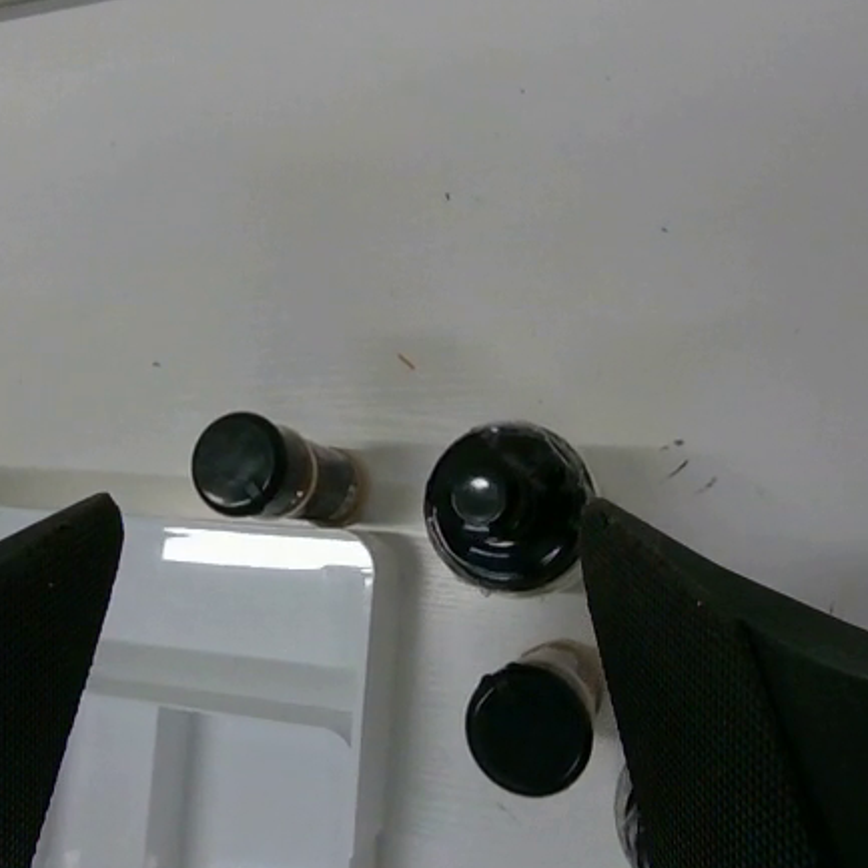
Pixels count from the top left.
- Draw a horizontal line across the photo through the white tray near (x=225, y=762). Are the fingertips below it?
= no
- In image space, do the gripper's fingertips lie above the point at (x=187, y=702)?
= yes
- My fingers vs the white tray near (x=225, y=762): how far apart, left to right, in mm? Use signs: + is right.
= -70
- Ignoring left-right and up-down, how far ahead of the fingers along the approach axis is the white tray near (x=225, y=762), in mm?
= 35
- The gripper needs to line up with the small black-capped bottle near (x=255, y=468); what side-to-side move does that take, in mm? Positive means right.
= -42
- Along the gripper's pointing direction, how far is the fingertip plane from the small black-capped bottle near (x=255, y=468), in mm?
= 96
